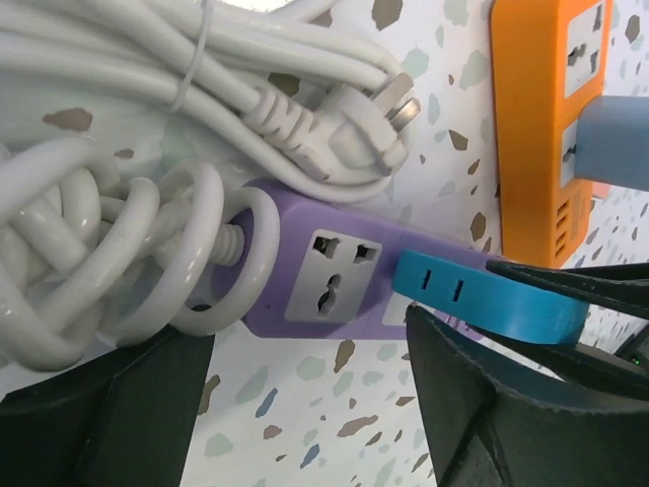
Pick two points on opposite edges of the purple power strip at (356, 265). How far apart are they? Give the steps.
True size ≈ 4.7 cm
Opposite edges: (332, 338), (372, 218)
Apparent size = √((372 − 332)² + (338 − 218)²) = 126 px
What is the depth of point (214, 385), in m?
0.17
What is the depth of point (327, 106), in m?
0.12
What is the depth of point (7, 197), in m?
0.07
